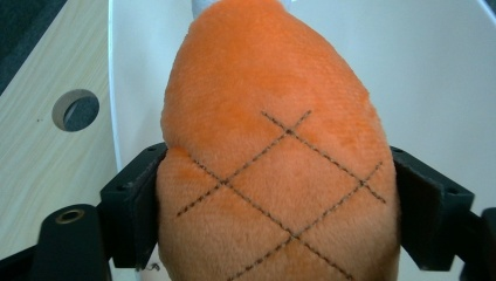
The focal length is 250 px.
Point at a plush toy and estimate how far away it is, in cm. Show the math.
Pixel: (269, 88)
Edge pixels: (165, 140), (385, 140)
Apparent size = 385 − 165 = 220 px
Real size ≈ 6.4 cm
Depth = focal length × real size / apparent size = 250 × 6.4 / 220 = 7.3 cm
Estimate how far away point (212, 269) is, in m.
0.062
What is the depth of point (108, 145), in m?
0.257
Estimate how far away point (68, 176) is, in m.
0.248
